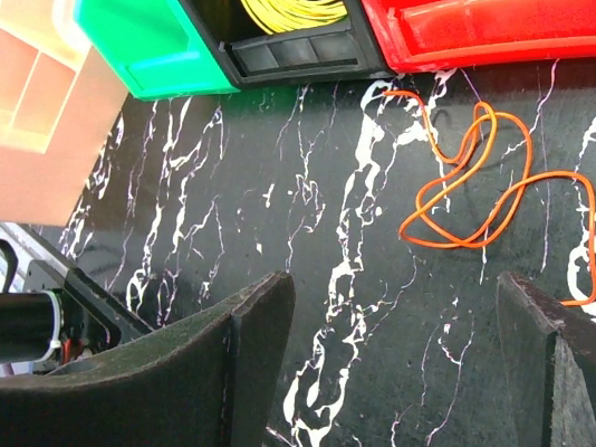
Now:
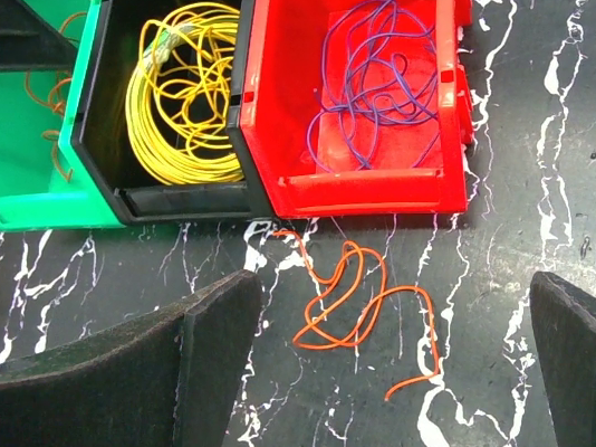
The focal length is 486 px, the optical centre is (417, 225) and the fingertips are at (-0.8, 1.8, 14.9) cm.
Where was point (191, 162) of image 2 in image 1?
[300, 7]
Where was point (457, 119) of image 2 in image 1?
out of view
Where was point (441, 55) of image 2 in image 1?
out of view
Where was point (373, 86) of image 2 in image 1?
out of view
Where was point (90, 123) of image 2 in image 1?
out of view
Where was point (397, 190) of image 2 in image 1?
[558, 17]
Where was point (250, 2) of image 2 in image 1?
out of view
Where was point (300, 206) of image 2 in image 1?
[418, 51]
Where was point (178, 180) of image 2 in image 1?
[282, 29]
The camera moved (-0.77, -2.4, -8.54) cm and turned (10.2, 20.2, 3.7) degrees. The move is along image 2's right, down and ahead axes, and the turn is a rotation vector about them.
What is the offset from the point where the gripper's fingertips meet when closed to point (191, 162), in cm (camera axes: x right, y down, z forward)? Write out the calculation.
Same point in image 1: (300, 7)
Lens distortion: small
Corrected for the turn = (300, 7) rotated by (-10.2, -20.2, -3.7) degrees = (94, 93)
Disparity in x = 94 - 191 = -97 px
Pixels from centre = 94 - 417 = -323 px
Depth = (focal length · move right - pixels from centre · move ahead) / disparity = (486 · (-0.77) - (-323) · (-8.54)) / (-97) = (-374.22 - 2758.42) / (-97) = -3132.64 / (-97) = 32.3 cm
Right of the camera = (x - centre x) · depth / focal length = (191 - 417) · 32.3 / 486 = -15.0 cm
Down from the camera = (y - centre y) · depth / focal length = (162 - 225) · 32.3 / 486 = -4.2 cm
From the fingertips = (right, down, depth) - fingertips = (-15.0, -4.2, 32.3) - (-0.8, 1.8, 14.9) = (-14.2, -6.0, 17.4) cm
Between the fingers? no
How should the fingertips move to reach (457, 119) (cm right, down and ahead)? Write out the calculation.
Same point in image 1: out of view, so can't triangulate
Estimated depth ≈ 24.6 cm
Right of the camera = (x - centre x) · depth / focal length = (457 - 417) · 24.6 / 486 = 2.0 cm
Down from the camera = (y - centre y) · depth / focal length = (119 - 225) · 24.6 / 486 = -5.4 cm
From the fingertips = (right, down, depth) - fingertips = (2.0, -5.4, 24.6) - (-0.8, 1.8, 14.9) = (2.8, -7.2, 9.7) cm
Between the fingers? no
